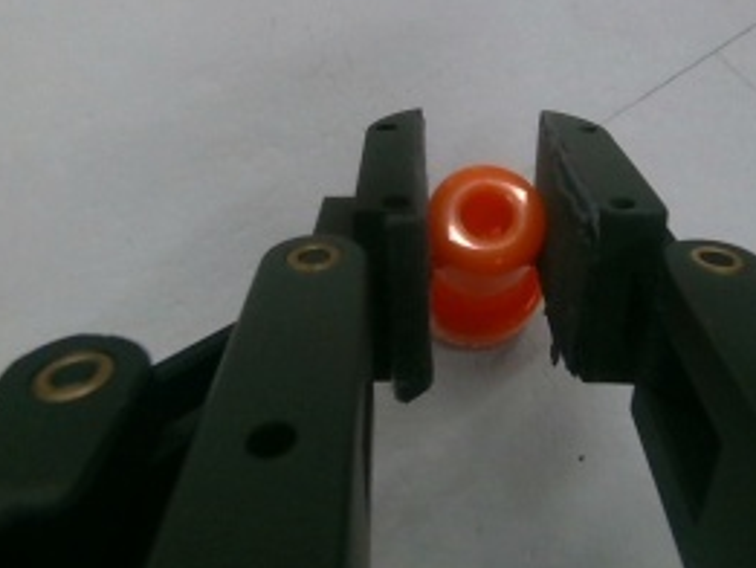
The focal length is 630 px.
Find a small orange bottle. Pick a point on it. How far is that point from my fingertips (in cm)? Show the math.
Where the fingertips would meet: pixel (465, 199), depth ≈ 10.8 cm
Small orange bottle: pixel (485, 210), depth ≈ 10.3 cm
Ahead = object depth - fingertip depth = 10.3 - 10.8 = -0.5 cm
Right of the fingertips ≈ 0.3 cm
Down from the fingertips ≈ 0.2 cm
Straight-line distance = sqrt(ahead^2 + right^2 + down^2) = sqrt((-0.5)^2 + 0.3^2 + 0.2^2) = 0.6 cm
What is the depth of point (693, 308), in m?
0.07
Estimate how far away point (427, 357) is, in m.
0.09
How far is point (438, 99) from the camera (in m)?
0.14
